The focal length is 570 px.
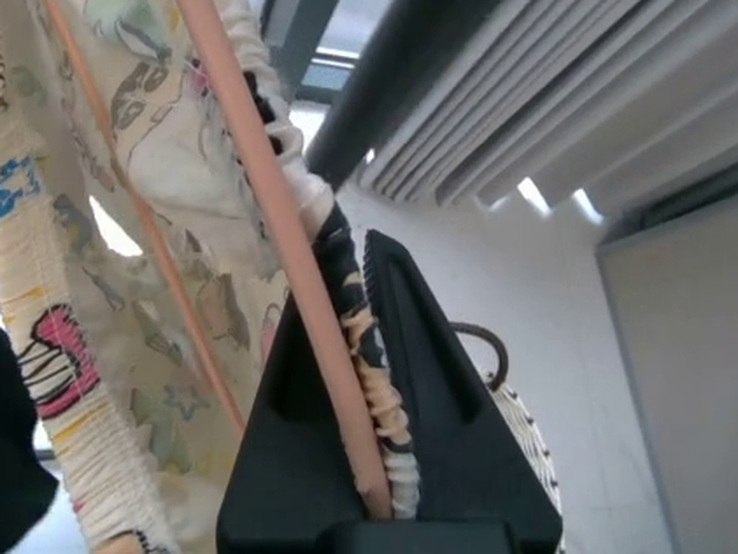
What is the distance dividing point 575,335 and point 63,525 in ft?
3.981

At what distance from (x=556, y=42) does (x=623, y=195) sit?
69.0 cm

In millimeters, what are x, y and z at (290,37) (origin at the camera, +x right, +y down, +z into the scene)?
(-154, -470, 1092)

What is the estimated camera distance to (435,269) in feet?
4.562

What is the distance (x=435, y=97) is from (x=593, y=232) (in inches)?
29.99

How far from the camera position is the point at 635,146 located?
1.308m

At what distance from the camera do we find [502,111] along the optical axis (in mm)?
1089

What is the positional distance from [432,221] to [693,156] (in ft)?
1.943

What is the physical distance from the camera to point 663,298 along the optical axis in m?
1.459

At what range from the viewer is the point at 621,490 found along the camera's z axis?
1.400 m

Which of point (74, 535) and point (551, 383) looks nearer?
point (74, 535)

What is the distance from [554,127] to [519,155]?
0.092 m

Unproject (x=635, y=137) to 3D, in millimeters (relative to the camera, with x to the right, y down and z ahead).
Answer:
(573, -303, 1289)

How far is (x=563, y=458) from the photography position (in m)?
1.363

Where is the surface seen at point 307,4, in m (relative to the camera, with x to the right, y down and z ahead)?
(-0.112, -0.498, 1.016)

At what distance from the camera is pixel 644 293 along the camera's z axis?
4.908 ft

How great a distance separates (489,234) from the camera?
4.869 feet

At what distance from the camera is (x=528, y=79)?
101.2cm

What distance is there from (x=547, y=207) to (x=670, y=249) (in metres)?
0.303

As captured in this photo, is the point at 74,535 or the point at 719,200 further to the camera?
the point at 719,200
